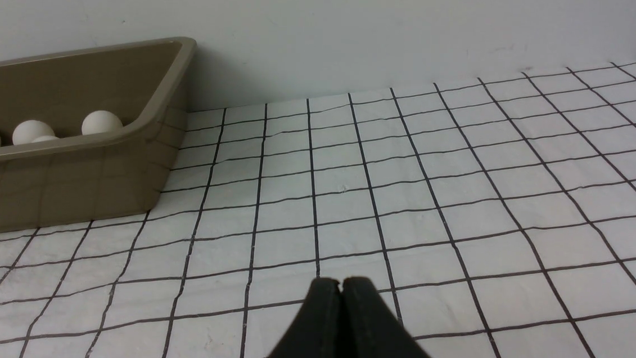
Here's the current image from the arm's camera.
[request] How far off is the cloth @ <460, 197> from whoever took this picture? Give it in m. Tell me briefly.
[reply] That's 0.400 metres.
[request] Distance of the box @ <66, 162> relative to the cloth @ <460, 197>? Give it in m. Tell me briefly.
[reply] Roughly 0.303 metres in a straight line.
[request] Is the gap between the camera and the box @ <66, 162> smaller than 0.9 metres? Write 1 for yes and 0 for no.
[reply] 1
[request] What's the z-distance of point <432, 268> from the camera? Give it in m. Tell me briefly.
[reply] Close to 0.341 metres.
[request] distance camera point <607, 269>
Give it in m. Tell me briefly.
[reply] Roughly 0.320 metres.
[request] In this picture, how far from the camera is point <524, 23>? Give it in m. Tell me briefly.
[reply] Point <524, 23> sits about 0.548 metres away.
